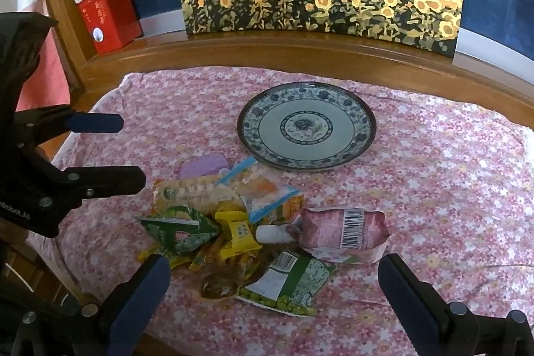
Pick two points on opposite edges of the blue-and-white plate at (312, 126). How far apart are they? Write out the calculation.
True size ≈ 17.6 cm
Edge pixels: (237, 126), (376, 126)
Size in the image = 376 - 237 = 139 px
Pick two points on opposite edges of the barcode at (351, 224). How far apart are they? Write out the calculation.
True size ≈ 2.5 cm
Edge pixels: (350, 248), (353, 209)
Size in the image = √((353 - 350)² + (248 - 209)²) = 39 px
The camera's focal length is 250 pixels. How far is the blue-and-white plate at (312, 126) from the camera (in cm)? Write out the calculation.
Depth = focal length × true size / size in the image = 250 × 17.6 / 139 = 31.7 cm
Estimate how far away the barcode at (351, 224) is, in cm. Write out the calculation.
Depth = focal length × true size / size in the image = 250 × 2.5 / 39 = 16.0 cm
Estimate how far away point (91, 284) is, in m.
0.19
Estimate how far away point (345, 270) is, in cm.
19.7
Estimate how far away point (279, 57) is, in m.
0.37
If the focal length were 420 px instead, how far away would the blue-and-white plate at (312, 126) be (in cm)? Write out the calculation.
Depth = focal length × true size / size in the image = 420 × 17.6 / 139 = 53.2 cm
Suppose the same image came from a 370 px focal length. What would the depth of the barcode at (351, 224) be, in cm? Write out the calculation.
Depth = focal length × true size / size in the image = 370 × 2.5 / 39 = 23.7 cm
